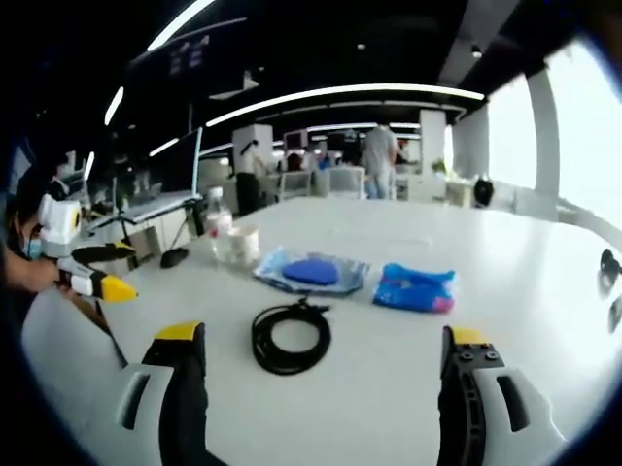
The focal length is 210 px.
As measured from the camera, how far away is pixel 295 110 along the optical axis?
496.2 cm

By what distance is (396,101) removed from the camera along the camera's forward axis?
4.135m

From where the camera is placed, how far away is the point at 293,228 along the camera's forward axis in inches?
26.81

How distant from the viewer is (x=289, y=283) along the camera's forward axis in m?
0.362

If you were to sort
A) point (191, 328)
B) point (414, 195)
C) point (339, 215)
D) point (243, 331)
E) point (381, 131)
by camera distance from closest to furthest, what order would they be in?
1. point (191, 328)
2. point (243, 331)
3. point (339, 215)
4. point (381, 131)
5. point (414, 195)

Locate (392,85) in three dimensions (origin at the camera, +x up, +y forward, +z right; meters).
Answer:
(3.065, 3.192, 1.453)

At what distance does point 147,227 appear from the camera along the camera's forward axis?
142.8 centimetres

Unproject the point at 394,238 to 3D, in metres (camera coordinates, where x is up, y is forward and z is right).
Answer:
(-0.006, 0.558, 0.207)

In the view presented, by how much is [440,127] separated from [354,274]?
5959 mm

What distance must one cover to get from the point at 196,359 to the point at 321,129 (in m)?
6.247

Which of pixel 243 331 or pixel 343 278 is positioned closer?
pixel 243 331

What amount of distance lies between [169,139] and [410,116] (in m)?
6.830

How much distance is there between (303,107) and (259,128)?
136.3 cm

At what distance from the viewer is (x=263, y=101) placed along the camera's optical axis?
3891mm

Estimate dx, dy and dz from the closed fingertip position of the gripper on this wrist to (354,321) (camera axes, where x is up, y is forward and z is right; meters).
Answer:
(-0.066, 0.144, 0.036)

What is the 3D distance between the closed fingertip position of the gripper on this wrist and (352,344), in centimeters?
13.5

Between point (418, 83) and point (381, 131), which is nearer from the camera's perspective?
point (381, 131)

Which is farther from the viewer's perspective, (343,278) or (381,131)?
(381,131)

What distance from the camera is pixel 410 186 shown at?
2918mm

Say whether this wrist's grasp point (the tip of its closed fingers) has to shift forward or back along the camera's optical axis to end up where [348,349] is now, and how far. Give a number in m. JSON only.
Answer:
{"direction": "forward", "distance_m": 0.097}

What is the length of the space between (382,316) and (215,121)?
6.054m

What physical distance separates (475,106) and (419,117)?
1766mm

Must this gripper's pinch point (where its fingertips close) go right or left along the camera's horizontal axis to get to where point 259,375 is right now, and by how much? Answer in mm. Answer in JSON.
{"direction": "left", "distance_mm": 81}

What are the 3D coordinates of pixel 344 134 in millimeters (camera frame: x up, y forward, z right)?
(1786, 3292, 417)

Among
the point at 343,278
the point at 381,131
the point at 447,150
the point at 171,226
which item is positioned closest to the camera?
the point at 343,278

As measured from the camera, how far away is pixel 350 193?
238.2 cm

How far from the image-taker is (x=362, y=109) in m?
4.960
